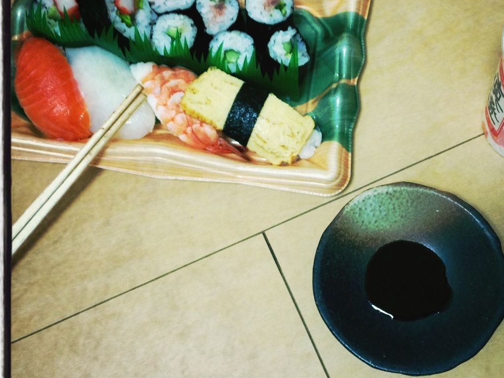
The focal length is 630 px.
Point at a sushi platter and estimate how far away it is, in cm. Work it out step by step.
Position in the image: (190, 66)
Opposite edges: (11, 43), (356, 89)
Span in pixels = √((356 - 11)² + (89 - 43)²) = 348 px
Actual span ≈ 21.8 cm
Depth = focal length × actual span / span in pixels = 630 × 21.8 / 348 = 39.5 cm
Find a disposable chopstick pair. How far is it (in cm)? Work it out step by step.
Position in the image: (73, 170)
Opposite edges: (12, 254), (142, 87)
Span in pixels = √((142 - 12)² + (254 - 87)²) = 212 px
Actual span ≈ 12.8 cm
Depth = focal length × actual span / span in pixels = 630 × 12.8 / 212 = 38.0 cm
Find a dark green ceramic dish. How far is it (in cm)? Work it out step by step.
Position in the image: (437, 238)
Opposite edges: (328, 228), (495, 329)
Span in pixels = √((495 - 328)² + (329 - 228)²) = 195 px
Actual span ≈ 11.1 cm
Depth = focal length × actual span / span in pixels = 630 × 11.1 / 195 = 35.9 cm
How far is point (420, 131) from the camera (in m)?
0.409
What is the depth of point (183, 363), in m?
0.401
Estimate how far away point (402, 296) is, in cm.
35.7
